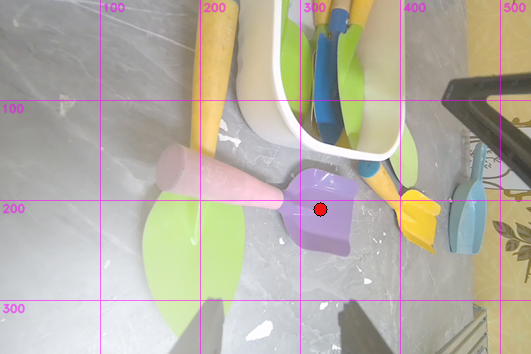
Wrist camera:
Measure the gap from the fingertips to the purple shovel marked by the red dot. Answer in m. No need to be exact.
0.19

